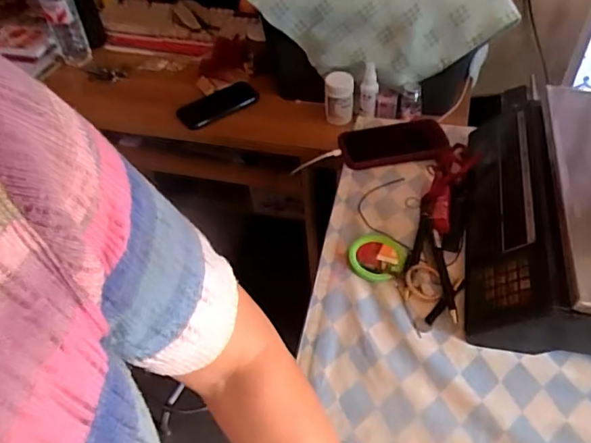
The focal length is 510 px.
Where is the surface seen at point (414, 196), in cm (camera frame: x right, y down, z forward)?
(16.4, -3.4, 70.9)

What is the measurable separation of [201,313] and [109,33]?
1312mm

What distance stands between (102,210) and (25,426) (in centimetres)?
9.8

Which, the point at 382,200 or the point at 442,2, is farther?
the point at 442,2

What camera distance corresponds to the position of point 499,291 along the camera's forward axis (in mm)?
541

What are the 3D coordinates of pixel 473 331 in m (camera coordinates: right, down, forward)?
(0.187, 0.117, 0.543)

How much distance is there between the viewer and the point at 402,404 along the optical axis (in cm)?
50.8

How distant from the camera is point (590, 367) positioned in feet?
1.729

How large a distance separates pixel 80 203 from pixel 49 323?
5.5 centimetres

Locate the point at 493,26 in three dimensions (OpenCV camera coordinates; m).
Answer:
(0.330, -0.325, 0.858)

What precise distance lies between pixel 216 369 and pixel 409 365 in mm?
248

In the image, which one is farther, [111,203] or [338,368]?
[338,368]

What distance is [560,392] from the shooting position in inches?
20.04

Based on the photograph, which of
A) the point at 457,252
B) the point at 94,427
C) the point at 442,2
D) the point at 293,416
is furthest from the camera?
the point at 442,2

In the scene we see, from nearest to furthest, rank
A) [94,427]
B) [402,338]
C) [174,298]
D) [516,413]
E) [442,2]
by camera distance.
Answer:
[94,427]
[174,298]
[516,413]
[402,338]
[442,2]

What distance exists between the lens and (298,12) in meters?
0.981

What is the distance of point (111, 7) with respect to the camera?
1.473 metres

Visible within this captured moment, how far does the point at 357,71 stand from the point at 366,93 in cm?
4.7

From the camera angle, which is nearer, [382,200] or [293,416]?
[293,416]

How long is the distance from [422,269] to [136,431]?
0.432 m

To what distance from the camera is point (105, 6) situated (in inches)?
57.79

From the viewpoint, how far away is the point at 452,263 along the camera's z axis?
63.3 cm

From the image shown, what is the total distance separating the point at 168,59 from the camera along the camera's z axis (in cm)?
128.7
